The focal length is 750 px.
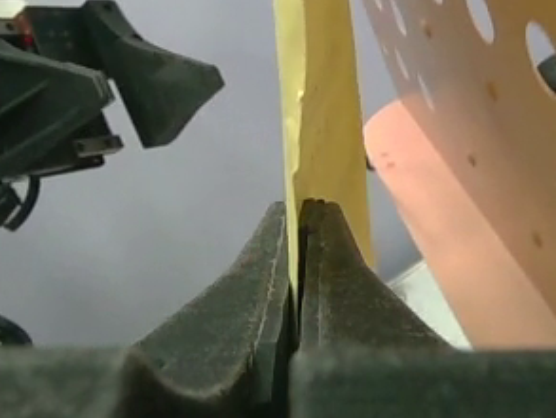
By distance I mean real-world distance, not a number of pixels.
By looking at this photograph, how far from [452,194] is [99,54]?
22.9 centimetres

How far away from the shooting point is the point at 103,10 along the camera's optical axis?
0.463 meters

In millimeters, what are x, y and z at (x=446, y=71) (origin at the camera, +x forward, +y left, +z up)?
(304, -71, 58)

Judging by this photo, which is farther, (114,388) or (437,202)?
(437,202)

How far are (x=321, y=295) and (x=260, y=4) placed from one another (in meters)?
0.809

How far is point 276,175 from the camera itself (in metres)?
0.972

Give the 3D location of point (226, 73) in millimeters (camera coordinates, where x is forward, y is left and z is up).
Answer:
(892, 61, 164)

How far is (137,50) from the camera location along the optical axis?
0.436 metres

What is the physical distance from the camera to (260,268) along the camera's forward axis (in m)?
0.107

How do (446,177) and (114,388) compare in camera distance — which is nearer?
(114,388)

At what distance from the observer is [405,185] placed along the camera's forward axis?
424 millimetres

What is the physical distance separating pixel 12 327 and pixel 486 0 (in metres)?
0.628

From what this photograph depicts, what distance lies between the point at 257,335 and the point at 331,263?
0.088ft

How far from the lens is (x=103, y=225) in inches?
37.03

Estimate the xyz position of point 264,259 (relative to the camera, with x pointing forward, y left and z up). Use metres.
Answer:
(0.112, 0.002, -0.007)

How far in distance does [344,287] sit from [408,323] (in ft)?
0.047

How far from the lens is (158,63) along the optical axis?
0.426 m

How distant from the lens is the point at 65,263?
95.0cm

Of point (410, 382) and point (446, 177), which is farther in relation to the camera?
point (446, 177)

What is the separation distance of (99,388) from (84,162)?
1.330 feet

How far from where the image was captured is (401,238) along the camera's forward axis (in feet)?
3.479
